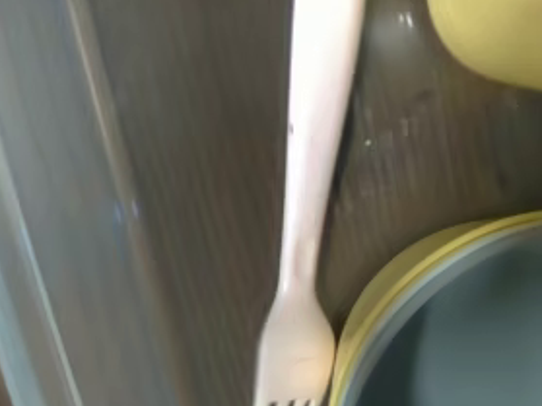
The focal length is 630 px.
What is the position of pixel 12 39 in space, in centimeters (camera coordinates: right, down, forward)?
(-7.6, -4.8, 18.6)

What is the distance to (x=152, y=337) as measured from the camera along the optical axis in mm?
204

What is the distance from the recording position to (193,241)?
0.201 meters

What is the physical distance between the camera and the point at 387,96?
0.199m

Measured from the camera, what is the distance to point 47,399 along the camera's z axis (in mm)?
203

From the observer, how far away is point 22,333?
0.199 meters

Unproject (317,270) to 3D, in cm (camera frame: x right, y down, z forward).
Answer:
(1.5, 2.2, 20.5)

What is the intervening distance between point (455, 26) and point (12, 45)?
0.415 ft

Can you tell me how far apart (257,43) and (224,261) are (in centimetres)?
6.8

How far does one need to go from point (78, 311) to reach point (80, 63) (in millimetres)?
78

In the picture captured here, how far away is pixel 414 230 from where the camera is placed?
207 mm

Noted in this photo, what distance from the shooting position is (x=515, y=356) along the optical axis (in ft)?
0.639

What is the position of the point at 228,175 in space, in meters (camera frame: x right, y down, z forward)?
(-0.014, -0.008, 0.199)

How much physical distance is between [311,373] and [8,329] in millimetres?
98

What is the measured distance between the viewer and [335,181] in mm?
201

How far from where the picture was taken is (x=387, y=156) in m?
0.201

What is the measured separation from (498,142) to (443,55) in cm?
3.4

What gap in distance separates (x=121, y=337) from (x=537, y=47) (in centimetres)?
14.7
